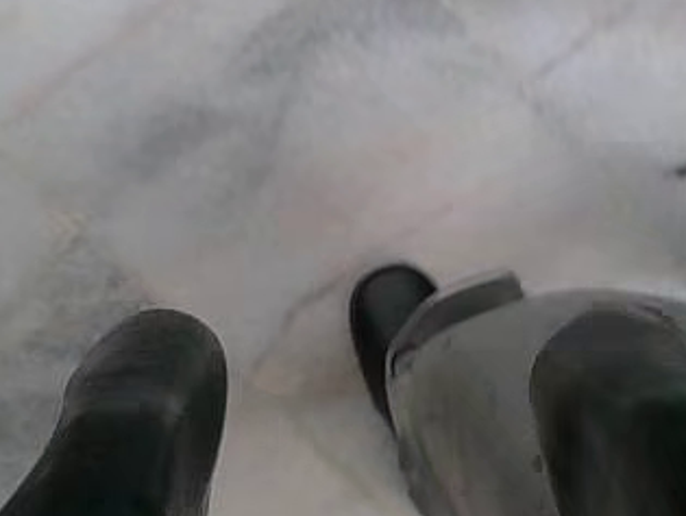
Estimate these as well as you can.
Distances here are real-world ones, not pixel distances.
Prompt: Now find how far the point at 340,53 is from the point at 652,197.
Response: 0.229 metres.

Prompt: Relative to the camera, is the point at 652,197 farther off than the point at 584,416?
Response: Yes.

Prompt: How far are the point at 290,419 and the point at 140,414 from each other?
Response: 0.536 metres.

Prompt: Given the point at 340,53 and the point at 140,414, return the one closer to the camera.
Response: The point at 140,414.

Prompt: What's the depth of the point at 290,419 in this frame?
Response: 0.602 metres.

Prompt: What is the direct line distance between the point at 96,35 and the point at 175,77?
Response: 0.056 metres.

